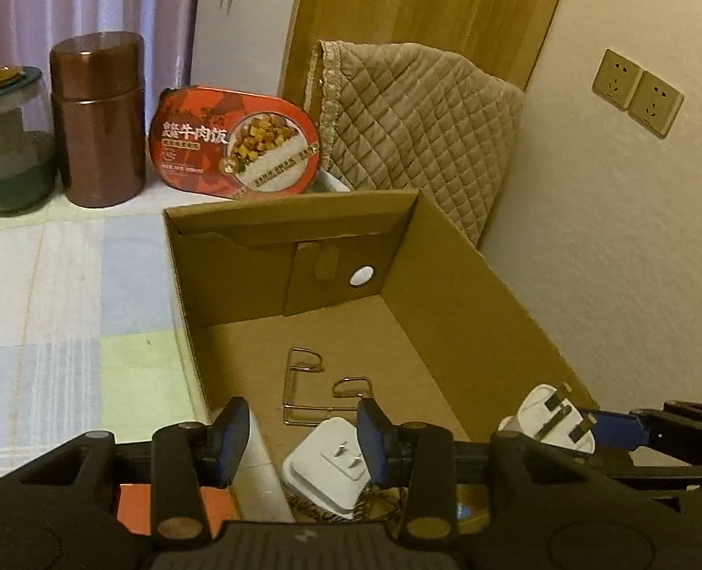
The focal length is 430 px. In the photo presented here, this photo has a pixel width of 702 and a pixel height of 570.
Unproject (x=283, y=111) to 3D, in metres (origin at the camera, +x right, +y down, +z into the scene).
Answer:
(-0.074, -0.201, 0.461)

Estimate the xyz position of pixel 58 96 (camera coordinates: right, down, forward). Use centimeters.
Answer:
(-30.7, -21.0, 34.7)

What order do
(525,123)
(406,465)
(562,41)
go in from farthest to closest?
(525,123)
(562,41)
(406,465)

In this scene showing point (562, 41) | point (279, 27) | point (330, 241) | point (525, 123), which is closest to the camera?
point (330, 241)

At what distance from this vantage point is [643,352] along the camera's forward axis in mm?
632

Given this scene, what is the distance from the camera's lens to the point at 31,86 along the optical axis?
331 millimetres

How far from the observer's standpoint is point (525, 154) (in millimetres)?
811

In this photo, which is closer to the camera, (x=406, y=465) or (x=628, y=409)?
(x=406, y=465)

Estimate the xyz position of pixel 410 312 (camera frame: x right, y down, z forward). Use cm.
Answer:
(5.7, 2.6, 40.7)

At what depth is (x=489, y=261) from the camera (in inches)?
37.55

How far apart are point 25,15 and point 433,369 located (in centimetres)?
139.4

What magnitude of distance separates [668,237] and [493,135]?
0.361 metres

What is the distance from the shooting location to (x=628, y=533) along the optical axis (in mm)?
51

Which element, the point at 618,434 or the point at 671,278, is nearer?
the point at 618,434

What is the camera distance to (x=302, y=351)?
1.219ft

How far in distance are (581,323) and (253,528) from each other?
0.840 metres

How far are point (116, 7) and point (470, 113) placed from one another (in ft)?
3.405

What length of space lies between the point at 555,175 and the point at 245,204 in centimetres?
69.2

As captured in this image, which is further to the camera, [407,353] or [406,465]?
[407,353]

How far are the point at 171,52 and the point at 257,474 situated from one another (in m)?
1.319

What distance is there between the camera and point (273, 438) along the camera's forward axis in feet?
1.006

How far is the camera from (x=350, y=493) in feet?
0.843

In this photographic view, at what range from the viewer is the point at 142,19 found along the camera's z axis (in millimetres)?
1020
